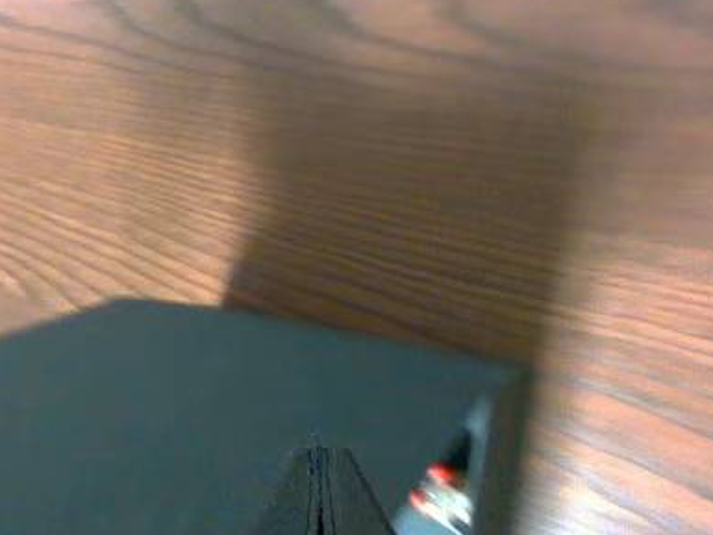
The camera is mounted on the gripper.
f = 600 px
Query: Which one is less deep in the scene, the surface at (287,223) or the surface at (237,361)? Tell me briefly.
Result: The closer one is the surface at (237,361).
Query: Which one is less deep in the scene, the surface at (150,41) or the surface at (313,93)? Tell me briefly.
Result: The closer one is the surface at (313,93).
Query: Which one is less deep in the scene, the surface at (52,250) or the surface at (552,219)? Tell me briefly.
Result: The closer one is the surface at (552,219).
Query: What distance is the surface at (426,226) from the camera at? A rough figure will do. Tell me briefly.
Result: Around 34cm.
Query: Q: distance between the surface at (426,226) and the surface at (237,361)? A rough figure will do. Tell me briefly.
Result: I'd say 13cm.
Query: How far is it from the surface at (287,223) over to the surface at (552,219)? A rough figure will do. Tell me briefly.
Result: Estimated: 16cm.
